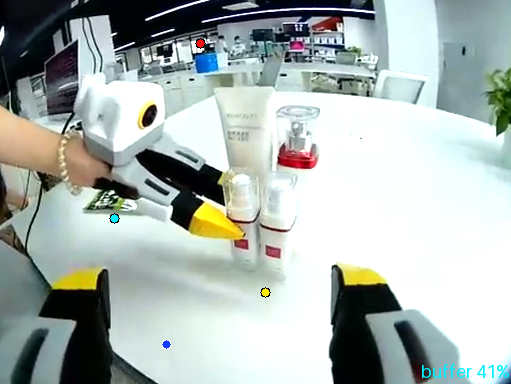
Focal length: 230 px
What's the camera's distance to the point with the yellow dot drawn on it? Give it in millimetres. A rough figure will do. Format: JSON {"result_mm": 223}
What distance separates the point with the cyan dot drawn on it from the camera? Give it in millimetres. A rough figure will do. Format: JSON {"result_mm": 328}
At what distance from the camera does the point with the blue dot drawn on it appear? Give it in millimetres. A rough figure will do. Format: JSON {"result_mm": 171}
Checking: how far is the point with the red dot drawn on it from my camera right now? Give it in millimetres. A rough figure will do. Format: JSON {"result_mm": 4632}
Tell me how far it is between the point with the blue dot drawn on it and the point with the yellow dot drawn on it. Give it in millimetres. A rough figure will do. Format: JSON {"result_mm": 115}
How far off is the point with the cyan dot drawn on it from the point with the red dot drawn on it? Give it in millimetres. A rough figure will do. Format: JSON {"result_mm": 5799}
